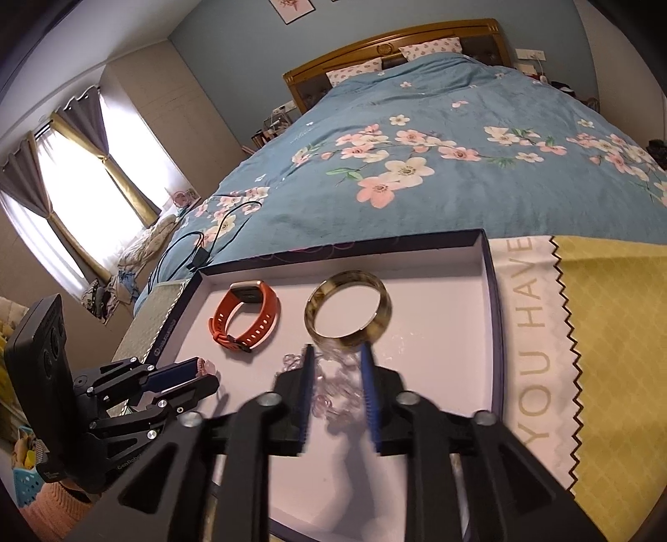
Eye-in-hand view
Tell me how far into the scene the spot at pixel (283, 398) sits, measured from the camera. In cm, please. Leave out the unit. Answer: 8.1
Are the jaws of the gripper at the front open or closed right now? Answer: The gripper is open, with a gap between its two jaws.
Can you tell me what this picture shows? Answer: It shows a gripper reaching over a shallow white tray holding a red-banded watch, a gold-coloured bangle and some clear beads, with a bed behind it.
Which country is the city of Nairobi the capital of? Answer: Kenya
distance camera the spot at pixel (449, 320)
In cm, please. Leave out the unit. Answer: 14.4
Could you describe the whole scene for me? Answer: This is a bedroom with a large bed covered in blue floral bedding, a wooden headboard and a bright curtained window on the left. In front is a white tray with a dark rim, holding a watch with a red band, a gold-coloured bangle and a cluster of clear beads. Black gripper jaws reach in from the bottom, and another black gripper is at the left.
